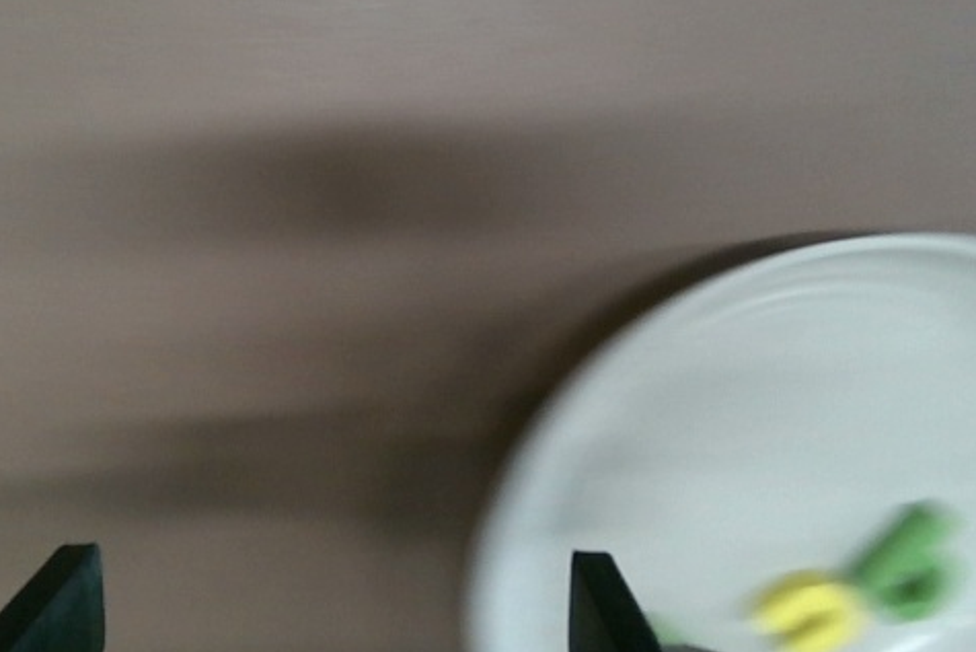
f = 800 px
Robot self-check: advance 10 centimeters in gripper direction; still short of the beige plate seen at (720, 461)? True or false?
Answer:
false
Does the TCP fall short of the green letter seen at (909, 562) after 10 centimeters along its heading? True or false?
Answer:
false
Should the end effector go left or right so it's aligned with the green letter seen at (909, 562)?
Answer:
Easy: right.
In a straight line, how far is the yellow letter seen at (806, 609) from the fingertips? No need to be exact.
Answer:
15 centimeters.
